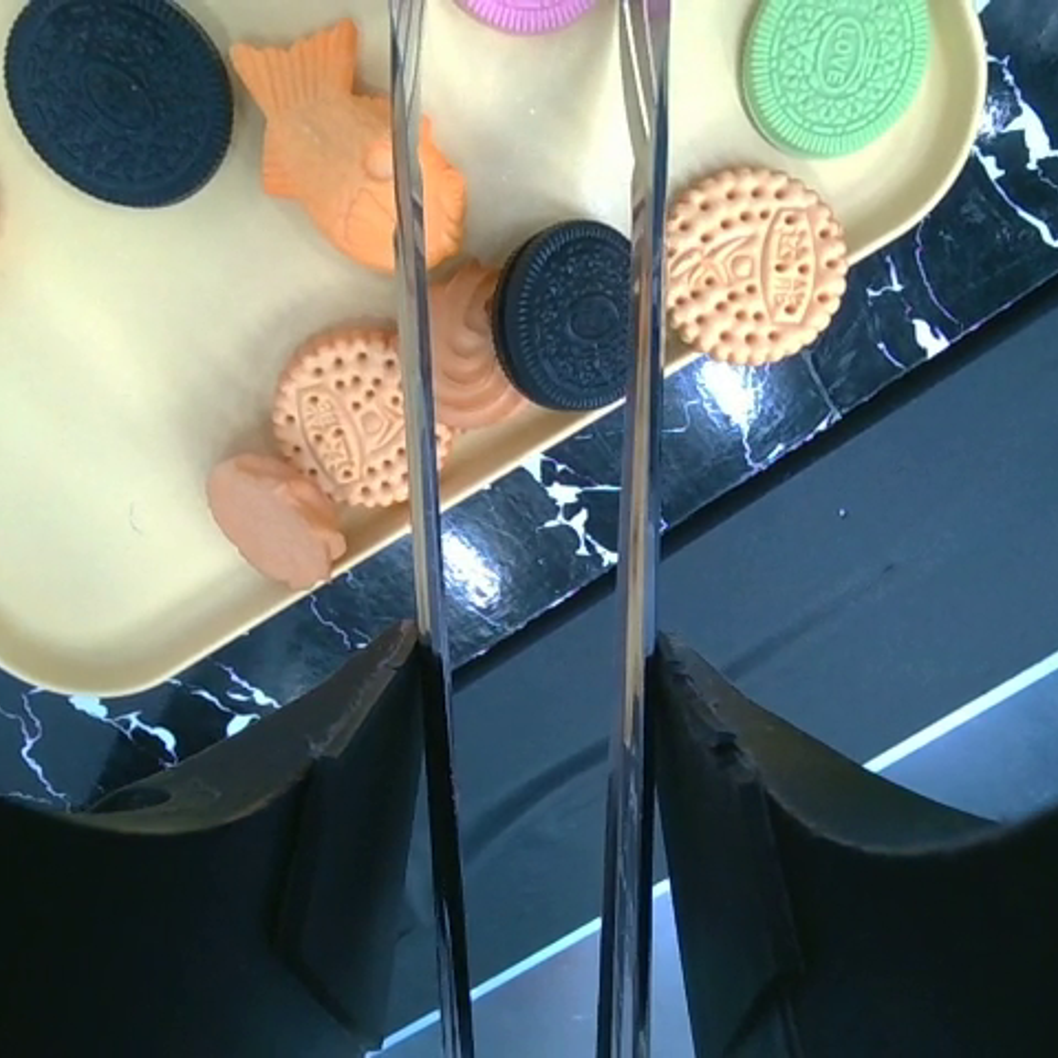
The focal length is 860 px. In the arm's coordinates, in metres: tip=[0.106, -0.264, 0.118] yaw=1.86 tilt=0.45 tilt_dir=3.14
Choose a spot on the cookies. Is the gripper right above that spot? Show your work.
Cookies: at (117, 100)
Spot straight below the gripper: (494, 458)
Gap right in the image ≈ -0.082 m
Gap up in the image ≈ 0.087 m
Image right, in the arm's axes = (cos(yaw), sin(yaw)) = (cos(1.86), sin(1.86)) = (-0.285, 0.958)
Image up, in the arm's axes = (-sin(yaw), cos(yaw)) = (-0.958, -0.285)
Move = gap right × image right + gap up × image up = -0.082 × (-0.285, 0.958) + 0.087 × (-0.958, -0.285) = (-0.060, -0.103) m
Target = tip + move = (0.106, -0.264) + (-0.060, -0.103) = (0.046, -0.367) m
Length of the move = √((-0.060)² + (-0.103)²) = 0.119 m
Lined up (within 0.02 m)? 0.119 ≥ 0.02, so no
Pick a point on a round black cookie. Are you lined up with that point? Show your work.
Round black cookie: at (569, 316)
Spot straight below the gripper: (494, 458)
Gap right in the image ≈ 0.017 m
Gap up in the image ≈ 0.041 m
Image right, in the arm's axes = (cos(yaw), sin(yaw)) = (cos(1.86), sin(1.86)) = (-0.285, 0.958)
Image up, in the arm's axes = (-sin(yaw), cos(yaw)) = (-0.958, -0.285)
Move = gap right × image right + gap up × image up = 0.017 × (-0.285, 0.958) + 0.041 × (-0.958, -0.285) = (-0.044, 0.005) m
Target = tip + move = (0.106, -0.264) + (-0.044, 0.005) = (0.062, -0.259) m
Length of the move = √((-0.044)² + 0.005²) = 0.044 m
Lined up (within 0.02 m)? 0.044 ≥ 0.02, so no
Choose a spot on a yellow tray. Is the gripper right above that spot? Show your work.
Yellow tray: at (109, 508)
Spot straight below the gripper: (494, 458)
Gap right in the image ≈ -0.108 m
Gap up in the image ≈ -0.016 m
Image right, in the arm's axes = (cos(yaw), sin(yaw)) = (cos(1.86), sin(1.86)) = (-0.285, 0.958)
Image up, in the arm's axes = (-sin(yaw), cos(yaw)) = (-0.958, -0.285)
Move = gap right × image right + gap up × image up = -0.108 × (-0.285, 0.958) + (-0.016) × (-0.958, -0.285) = (0.046, -0.099) m
Target = tip + move = (0.106, -0.264) + (0.046, -0.099) = (0.152, -0.363) m
Length of the move = √(0.046² + (-0.099)²) = 0.109 m
Lined up (within 0.02 m)? 0.109 ≥ 0.02, so no
